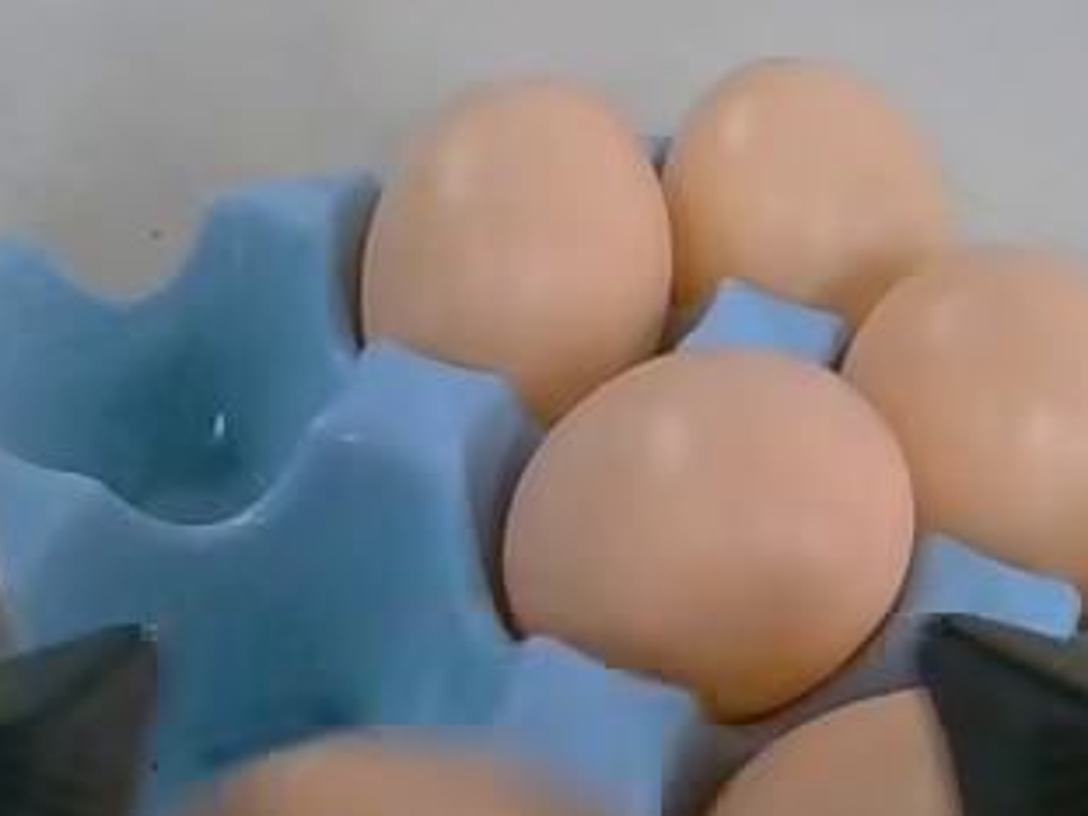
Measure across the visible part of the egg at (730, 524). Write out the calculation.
Actual size ~ 4.0 cm
Endpoints: (548, 445), (897, 597)
Apparent size = sqrt((897 - 548)**2 + (597 - 445)**2) = 381 px
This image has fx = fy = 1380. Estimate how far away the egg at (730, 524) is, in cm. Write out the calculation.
Distance = focal length * actual size / apparent size = 1380 * 4.0 / 381 = 14.5 cm
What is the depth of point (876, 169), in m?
0.18
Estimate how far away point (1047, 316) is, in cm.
15.6
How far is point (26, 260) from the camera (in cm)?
17.0
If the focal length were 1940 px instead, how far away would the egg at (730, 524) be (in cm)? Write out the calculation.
Distance = focal length * actual size / apparent size = 1940 * 4.0 / 381 = 20.4 cm
